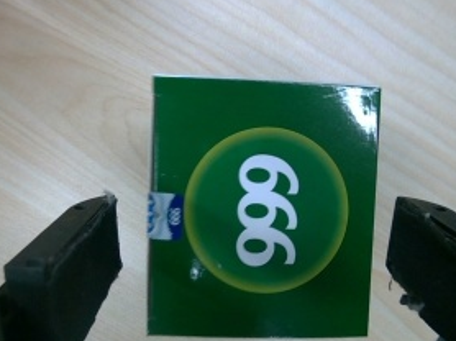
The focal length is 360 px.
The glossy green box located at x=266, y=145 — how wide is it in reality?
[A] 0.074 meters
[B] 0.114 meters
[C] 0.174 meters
A
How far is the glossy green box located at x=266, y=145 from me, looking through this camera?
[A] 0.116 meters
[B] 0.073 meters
A
